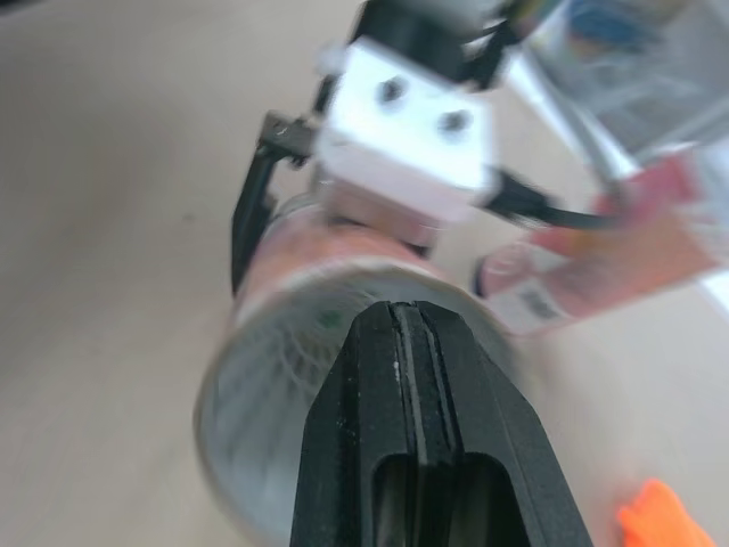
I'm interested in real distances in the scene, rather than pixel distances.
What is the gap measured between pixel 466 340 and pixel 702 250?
209 mm

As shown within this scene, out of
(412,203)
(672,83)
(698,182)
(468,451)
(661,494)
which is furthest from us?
(672,83)

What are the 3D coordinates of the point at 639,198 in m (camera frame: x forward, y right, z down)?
(0.235, 0.145, -0.041)

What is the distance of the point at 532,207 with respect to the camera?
0.147m

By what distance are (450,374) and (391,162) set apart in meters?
0.066

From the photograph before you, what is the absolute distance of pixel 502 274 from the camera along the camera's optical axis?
11.93 inches

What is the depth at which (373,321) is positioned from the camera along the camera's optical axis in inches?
3.08

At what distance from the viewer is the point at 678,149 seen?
0.236m

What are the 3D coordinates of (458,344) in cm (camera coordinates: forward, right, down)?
(7.2, 1.5, 1.1)

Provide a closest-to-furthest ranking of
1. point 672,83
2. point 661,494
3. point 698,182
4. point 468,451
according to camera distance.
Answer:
point 468,451, point 698,182, point 661,494, point 672,83

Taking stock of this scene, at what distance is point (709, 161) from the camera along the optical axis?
24.3 cm

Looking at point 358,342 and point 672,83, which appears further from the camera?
point 672,83

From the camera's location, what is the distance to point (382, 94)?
0.124m

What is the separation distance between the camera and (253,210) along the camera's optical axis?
7.22 inches

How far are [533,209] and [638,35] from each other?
0.981 m

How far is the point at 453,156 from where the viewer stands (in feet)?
0.401

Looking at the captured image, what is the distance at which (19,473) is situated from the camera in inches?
6.27

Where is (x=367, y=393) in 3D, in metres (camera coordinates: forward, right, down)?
(0.063, 0.000, 0.017)

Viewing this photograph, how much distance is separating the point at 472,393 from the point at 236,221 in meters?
0.149

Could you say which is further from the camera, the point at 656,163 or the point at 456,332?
the point at 656,163

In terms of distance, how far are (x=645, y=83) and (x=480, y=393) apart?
42.79 inches

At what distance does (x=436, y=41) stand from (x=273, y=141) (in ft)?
0.230

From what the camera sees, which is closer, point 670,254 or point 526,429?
point 526,429
